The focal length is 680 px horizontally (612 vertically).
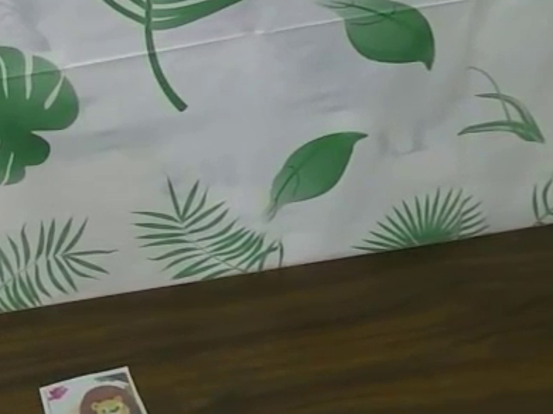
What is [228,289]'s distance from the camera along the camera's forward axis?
2.320 feet

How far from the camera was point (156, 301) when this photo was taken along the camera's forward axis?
0.68m

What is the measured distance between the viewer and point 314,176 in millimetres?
699

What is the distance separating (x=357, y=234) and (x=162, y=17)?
32.8 centimetres

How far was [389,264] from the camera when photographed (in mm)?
758

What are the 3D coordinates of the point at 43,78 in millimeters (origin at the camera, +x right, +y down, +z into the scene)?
(-194, -121, 546)

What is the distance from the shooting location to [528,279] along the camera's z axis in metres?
0.74

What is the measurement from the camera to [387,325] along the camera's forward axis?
26.67 inches

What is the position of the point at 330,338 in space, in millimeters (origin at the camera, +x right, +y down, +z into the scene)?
(42, 129, 656)

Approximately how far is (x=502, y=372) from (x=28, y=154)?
0.44m

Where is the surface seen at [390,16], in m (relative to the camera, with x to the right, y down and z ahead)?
(0.096, -0.186, 0.631)

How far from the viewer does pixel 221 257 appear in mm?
709

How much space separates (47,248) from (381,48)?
14.64 inches

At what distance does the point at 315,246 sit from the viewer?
74.3 cm

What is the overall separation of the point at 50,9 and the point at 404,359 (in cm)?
44.0

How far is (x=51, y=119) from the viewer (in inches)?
22.39
